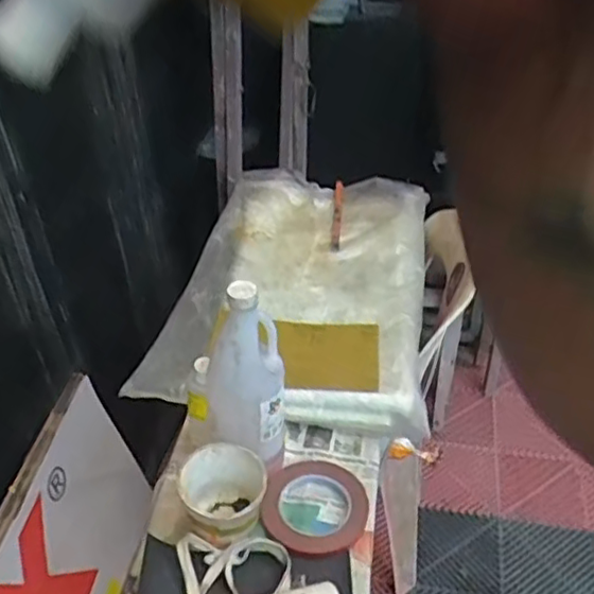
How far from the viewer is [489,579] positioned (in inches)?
58.18

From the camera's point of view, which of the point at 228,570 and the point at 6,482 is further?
the point at 6,482

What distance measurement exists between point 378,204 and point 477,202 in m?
1.071

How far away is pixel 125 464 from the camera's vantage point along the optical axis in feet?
4.548

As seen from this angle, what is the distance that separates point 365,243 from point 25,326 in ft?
1.895

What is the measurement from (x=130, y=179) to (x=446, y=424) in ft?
3.238

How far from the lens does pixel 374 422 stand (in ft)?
2.903

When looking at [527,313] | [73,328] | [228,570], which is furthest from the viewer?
[73,328]

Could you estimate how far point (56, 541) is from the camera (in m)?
1.154

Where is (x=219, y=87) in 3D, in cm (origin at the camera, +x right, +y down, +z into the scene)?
(-18.9, -50.8, 169.5)

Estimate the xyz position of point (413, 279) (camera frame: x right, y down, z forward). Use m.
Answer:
(0.183, -0.028, 1.098)

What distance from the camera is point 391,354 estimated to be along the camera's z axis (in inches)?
37.34

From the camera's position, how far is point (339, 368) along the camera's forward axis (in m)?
1.014

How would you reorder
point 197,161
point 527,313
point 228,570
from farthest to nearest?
point 197,161
point 228,570
point 527,313

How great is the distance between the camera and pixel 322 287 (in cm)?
108.9

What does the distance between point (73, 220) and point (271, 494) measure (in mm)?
724

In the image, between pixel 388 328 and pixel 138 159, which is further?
pixel 138 159

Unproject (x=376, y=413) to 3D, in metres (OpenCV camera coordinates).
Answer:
(0.101, 0.148, 0.883)

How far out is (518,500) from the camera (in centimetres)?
163.7

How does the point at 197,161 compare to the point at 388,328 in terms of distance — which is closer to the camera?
the point at 388,328

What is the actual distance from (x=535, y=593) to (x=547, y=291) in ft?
4.591

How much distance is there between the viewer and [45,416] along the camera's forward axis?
1177mm

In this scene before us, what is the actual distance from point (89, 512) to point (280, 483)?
57.4 centimetres
